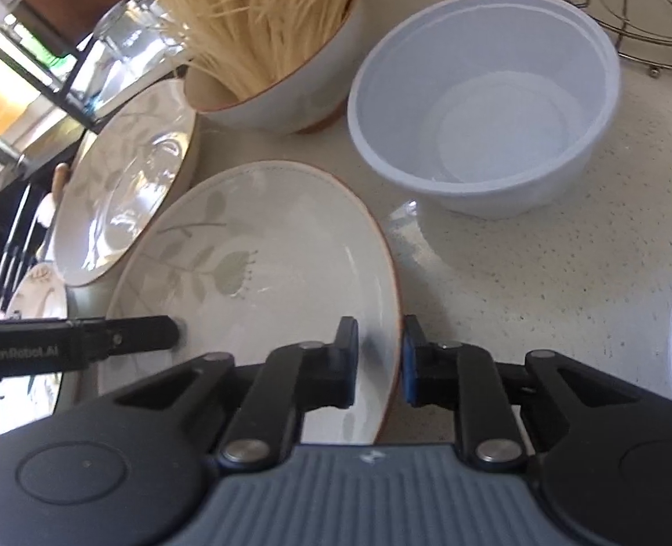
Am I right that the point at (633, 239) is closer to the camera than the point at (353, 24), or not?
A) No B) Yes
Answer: B) Yes
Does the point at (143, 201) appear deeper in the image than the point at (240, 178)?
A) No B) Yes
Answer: B) Yes
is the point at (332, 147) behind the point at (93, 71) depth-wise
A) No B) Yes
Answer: A) No
